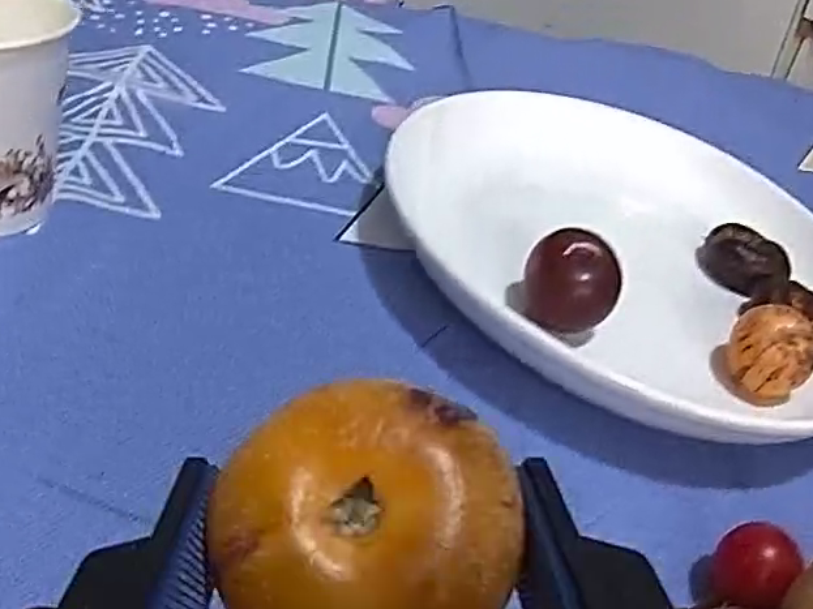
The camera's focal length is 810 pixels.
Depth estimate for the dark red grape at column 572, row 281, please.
The range from the camera to the dark red grape at column 572, row 281 is 289 millimeters.
